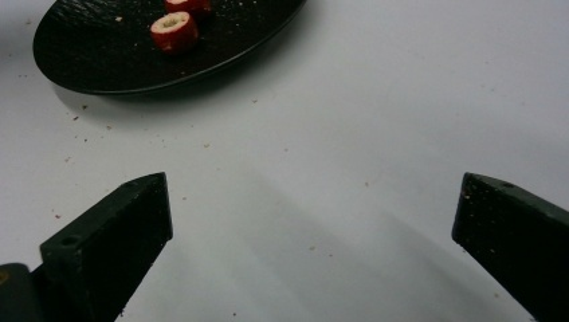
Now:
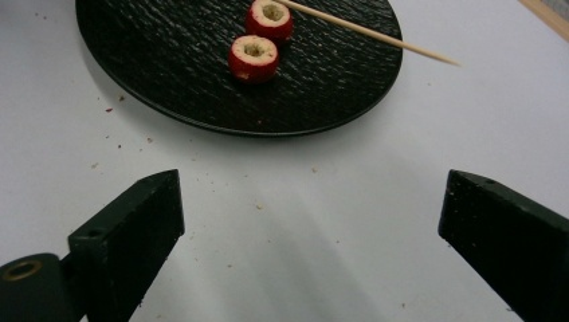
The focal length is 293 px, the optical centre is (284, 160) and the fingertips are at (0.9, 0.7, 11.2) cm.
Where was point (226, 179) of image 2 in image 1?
[174, 134]
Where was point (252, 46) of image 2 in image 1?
[169, 21]
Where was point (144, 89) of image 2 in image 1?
[87, 85]
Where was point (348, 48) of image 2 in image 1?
out of view
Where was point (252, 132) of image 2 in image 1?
[180, 79]
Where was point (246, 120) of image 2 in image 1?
[172, 76]
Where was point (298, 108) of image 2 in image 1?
[220, 53]
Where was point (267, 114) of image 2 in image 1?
[194, 66]
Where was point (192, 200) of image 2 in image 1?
[148, 159]
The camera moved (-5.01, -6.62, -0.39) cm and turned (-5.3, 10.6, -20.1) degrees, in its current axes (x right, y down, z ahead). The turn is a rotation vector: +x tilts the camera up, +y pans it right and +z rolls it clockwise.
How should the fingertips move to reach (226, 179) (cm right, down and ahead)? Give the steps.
Same point in image 1: (174, 134)
Lens distortion: small
Without the rotation = (174, 134) rotated by (5.3, -10.6, 20.1) degrees = (128, 53)
Disparity in y = 53 - 179 = -126 px
Pixels from centre = 53 - 160 = -107 px
Depth = (focal length * move down - pixels from centre * move ahead) / disparity = (293 * (-6.62) - (-107) * (-0.39)) / (-126) = (-1939.66 - 41.73) / (-126) = -1981.39 / (-126) = 15.7 cm
Right of the camera = (x - centre x) * depth / focal length = (226 - 284) * 15.7 / 293 = -3.1 cm
Down from the camera = (y - centre y) * depth / focal length = (179 - 160) * 15.7 / 293 = 1.0 cm
Offset = (right, down, depth) - fingertips = (-3.1, 1.0, 15.7) - (0.9, 0.7, 11.2) = (-4.0, 0.3, 4.5) cm
If I closed now, would that point be between the fingertips? no
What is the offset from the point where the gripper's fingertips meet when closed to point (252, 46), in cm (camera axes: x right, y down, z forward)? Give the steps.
Same point in image 1: (169, 21)
Lens distortion: small
Without the rotation = (169, 21) rotated by (5.3, -10.6, 20.1) degrees = (163, -73)
Disparity in y = -73 - 46 = -119 px
Pixels from centre = -73 - 160 = -233 px
Depth = (focal length * move down - pixels from centre * move ahead) / disparity = (293 * (-6.62) - (-233) * (-0.39)) / (-119) = (-1939.66 - 90.87) / (-119) = -2030.53 / (-119) = 17.1 cm
Right of the camera = (x - centre x) * depth / focal length = (252 - 284) * 17.1 / 293 = -1.9 cm
Down from the camera = (y - centre y) * depth / focal length = (46 - 160) * 17.1 / 293 = -6.7 cm
Offset = (right, down, depth) - fingertips = (-1.9, -6.7, 17.1) - (0.9, 0.7, 11.2) = (-2.8, -7.4, 5.9) cm
If I closed now, would that point be between the fingertips? no
